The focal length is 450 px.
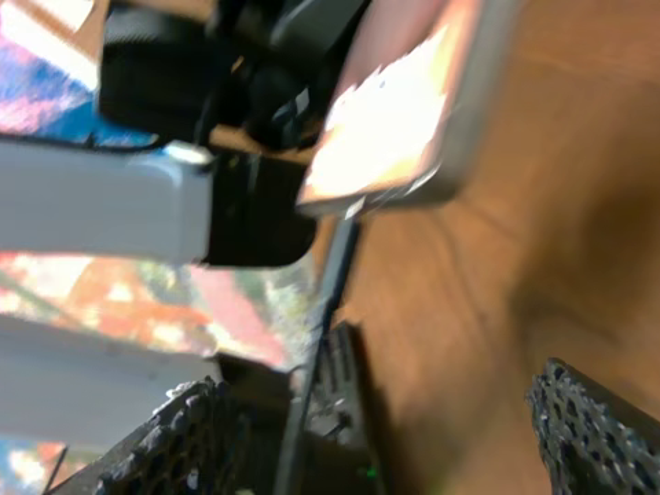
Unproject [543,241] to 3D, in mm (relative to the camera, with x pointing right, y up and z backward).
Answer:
(188, 5, -377)

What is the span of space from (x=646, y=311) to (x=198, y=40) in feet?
1.02

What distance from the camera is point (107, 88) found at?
22.8 cm

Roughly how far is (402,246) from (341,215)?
450 mm

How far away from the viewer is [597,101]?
0.43 metres

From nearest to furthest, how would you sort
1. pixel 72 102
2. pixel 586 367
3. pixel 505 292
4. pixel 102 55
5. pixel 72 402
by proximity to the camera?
1. pixel 102 55
2. pixel 72 402
3. pixel 586 367
4. pixel 505 292
5. pixel 72 102

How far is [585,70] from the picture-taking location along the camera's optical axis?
473 millimetres

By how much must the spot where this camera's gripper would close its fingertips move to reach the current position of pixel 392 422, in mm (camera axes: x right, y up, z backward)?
(50, -123, -302)

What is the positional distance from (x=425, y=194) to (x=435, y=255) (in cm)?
42.4

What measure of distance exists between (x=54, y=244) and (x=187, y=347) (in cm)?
77.0

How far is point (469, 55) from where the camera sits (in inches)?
3.13

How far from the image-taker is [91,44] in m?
0.70

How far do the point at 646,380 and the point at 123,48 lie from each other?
1.109 ft

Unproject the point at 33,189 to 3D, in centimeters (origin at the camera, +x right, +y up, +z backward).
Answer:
(-14.0, 2.8, -22.1)

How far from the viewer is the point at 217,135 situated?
0.880 feet

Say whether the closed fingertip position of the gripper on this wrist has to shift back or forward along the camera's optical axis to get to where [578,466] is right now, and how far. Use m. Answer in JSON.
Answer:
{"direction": "back", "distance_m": 0.033}

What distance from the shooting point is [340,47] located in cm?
16.5

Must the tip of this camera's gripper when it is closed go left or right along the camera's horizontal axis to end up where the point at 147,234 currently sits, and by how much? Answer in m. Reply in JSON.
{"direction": "left", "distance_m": 0.103}

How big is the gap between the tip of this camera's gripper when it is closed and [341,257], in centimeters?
3.4

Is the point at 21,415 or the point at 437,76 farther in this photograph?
the point at 21,415

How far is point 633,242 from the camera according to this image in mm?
308

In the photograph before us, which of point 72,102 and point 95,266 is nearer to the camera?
point 72,102

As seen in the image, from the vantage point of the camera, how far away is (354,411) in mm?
399

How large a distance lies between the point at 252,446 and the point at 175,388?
0.193ft

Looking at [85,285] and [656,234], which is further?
[85,285]

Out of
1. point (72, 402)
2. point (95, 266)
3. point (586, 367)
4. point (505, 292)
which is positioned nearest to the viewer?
point (72, 402)

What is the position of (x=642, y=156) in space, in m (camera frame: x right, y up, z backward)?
(0.258, 0.075, -0.346)
